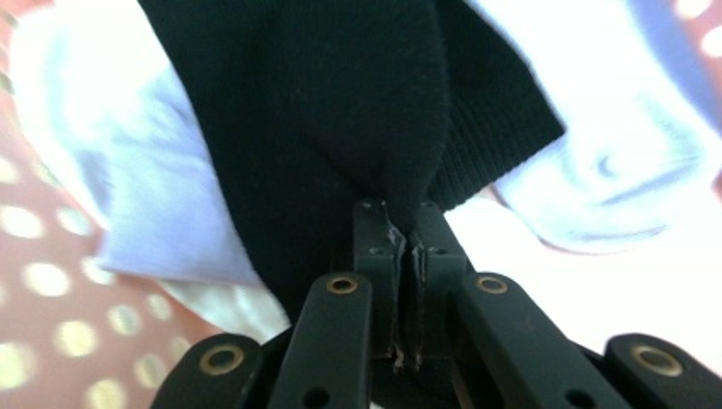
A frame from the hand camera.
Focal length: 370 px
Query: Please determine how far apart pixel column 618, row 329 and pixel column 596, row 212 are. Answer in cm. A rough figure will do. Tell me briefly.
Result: The direct distance between pixel column 618, row 329 and pixel column 596, row 212 works out to 4cm.
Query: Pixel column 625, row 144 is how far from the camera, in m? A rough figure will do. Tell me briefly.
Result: Relative to the camera, pixel column 625, row 144 sits at a depth of 0.13m.
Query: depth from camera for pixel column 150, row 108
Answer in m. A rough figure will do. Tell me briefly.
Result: In this image, the depth of pixel column 150, row 108 is roughly 0.10m.
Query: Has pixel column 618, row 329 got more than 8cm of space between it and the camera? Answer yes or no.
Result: Yes.
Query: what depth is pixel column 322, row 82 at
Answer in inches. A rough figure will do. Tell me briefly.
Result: The camera sees pixel column 322, row 82 at a depth of 4in.
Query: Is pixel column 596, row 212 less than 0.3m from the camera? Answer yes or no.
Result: Yes.
